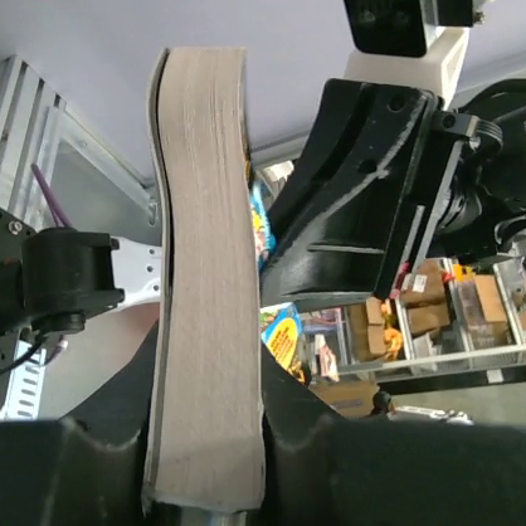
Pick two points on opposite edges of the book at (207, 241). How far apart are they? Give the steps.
Actual size ≈ 9.1 cm
Opposite edges: (203, 507), (210, 48)
Apparent size = √((210 − 203)² + (507 − 48)²) = 459 px
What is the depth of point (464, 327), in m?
3.35
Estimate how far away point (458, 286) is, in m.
3.44
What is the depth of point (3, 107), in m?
0.56
